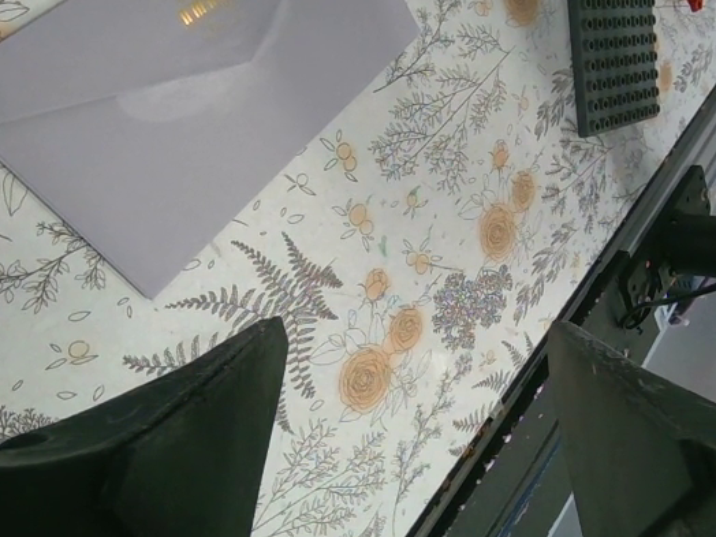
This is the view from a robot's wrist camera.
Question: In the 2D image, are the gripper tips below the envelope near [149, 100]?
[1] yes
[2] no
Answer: [1] yes

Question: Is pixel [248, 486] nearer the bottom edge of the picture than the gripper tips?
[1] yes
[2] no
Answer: [1] yes

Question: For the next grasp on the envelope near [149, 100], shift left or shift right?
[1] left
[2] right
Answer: [1] left

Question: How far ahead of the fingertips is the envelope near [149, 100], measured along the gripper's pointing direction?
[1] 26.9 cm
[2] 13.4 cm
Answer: [2] 13.4 cm

